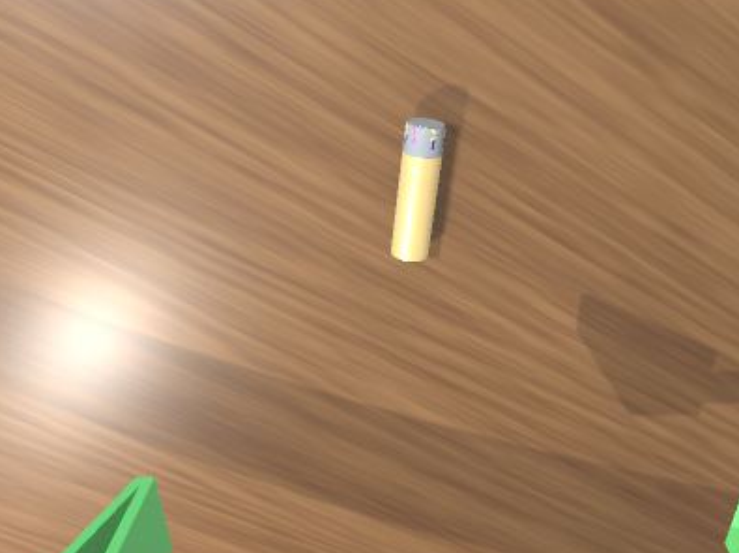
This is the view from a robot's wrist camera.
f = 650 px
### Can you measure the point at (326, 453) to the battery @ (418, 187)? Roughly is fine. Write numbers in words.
Eighteen centimetres.

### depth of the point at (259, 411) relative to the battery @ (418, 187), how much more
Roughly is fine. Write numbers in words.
Eight centimetres.

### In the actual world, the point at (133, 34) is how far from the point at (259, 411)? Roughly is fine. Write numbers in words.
Twenty-one centimetres.

